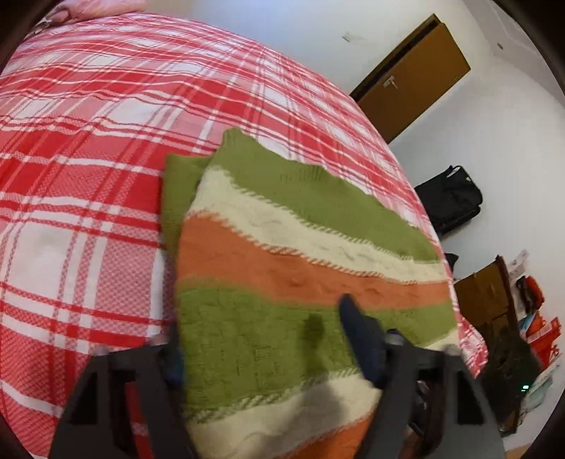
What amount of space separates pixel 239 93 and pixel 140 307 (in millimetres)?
306

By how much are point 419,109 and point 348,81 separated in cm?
95.8

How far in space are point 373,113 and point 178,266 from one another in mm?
2501

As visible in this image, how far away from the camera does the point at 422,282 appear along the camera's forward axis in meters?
0.241

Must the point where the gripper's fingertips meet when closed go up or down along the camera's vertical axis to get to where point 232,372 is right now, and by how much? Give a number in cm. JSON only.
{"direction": "down", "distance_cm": 2.3}

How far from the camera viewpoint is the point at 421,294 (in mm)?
223

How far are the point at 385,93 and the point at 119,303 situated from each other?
2.488 meters

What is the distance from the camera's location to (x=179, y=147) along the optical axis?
16.2 centimetres

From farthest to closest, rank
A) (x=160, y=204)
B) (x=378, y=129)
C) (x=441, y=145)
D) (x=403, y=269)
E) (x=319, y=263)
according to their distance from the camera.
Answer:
(x=378, y=129), (x=441, y=145), (x=403, y=269), (x=319, y=263), (x=160, y=204)

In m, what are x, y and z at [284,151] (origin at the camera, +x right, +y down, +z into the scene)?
(0.009, -0.108, 0.246)

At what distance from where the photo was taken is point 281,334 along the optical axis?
0.353ft

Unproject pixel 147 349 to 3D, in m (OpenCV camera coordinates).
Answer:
(-0.050, 0.042, 0.065)

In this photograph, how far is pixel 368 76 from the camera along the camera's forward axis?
62.63 inches

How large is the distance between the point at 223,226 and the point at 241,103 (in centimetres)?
22.3

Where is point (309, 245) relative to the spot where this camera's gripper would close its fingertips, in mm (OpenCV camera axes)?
(24, -32, 26)

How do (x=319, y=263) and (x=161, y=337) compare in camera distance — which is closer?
(x=161, y=337)

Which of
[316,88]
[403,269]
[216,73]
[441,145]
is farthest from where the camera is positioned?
[441,145]

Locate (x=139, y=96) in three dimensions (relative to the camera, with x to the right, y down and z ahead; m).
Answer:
(-0.154, -0.162, 0.165)

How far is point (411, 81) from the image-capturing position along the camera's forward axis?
57.43 inches

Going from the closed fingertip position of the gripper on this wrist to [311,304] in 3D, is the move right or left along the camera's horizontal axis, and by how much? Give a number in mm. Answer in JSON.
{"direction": "right", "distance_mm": 22}

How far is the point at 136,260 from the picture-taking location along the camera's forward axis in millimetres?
103

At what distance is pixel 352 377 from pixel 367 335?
0.170 feet

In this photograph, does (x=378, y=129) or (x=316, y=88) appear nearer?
(x=316, y=88)

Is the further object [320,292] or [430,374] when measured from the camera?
[320,292]

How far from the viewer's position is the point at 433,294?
0.243 metres

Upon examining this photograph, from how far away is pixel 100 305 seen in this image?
3.16 inches

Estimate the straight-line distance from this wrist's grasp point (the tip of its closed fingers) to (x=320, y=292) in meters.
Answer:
0.030
